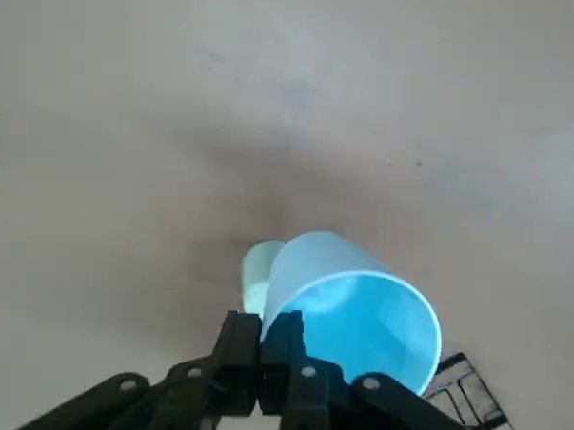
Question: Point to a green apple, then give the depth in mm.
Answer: I don't see any green apple in this image.

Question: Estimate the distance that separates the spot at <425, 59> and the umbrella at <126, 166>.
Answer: I can't spot any umbrella.

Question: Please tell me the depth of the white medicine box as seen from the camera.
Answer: I can't see the white medicine box here.

